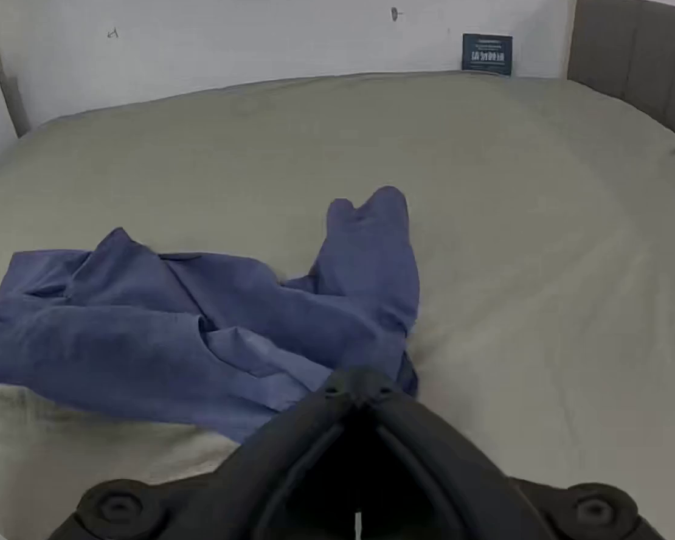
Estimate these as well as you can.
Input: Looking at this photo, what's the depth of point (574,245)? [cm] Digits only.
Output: 31.8
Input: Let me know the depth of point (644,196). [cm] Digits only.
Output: 35.0
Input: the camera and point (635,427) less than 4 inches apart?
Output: no
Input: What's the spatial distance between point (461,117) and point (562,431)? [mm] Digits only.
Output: 572
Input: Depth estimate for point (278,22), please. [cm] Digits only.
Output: 86.5
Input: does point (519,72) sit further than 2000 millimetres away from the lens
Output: no
